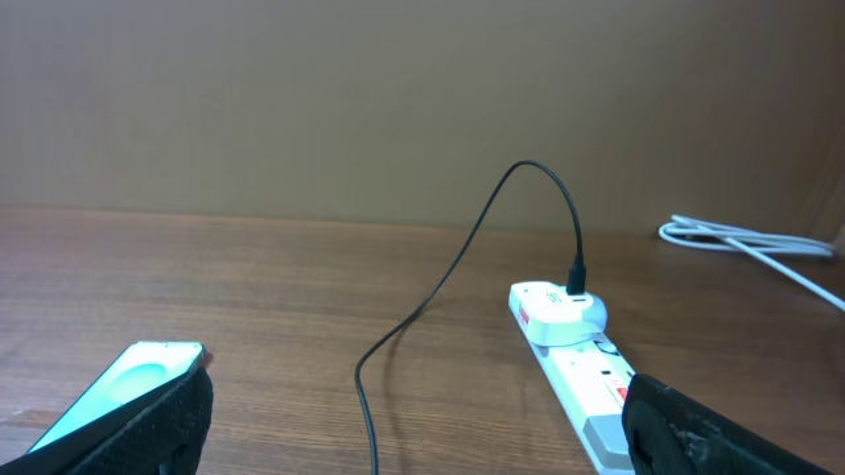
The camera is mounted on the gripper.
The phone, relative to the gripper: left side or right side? left
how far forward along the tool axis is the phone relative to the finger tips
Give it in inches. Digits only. 8.1
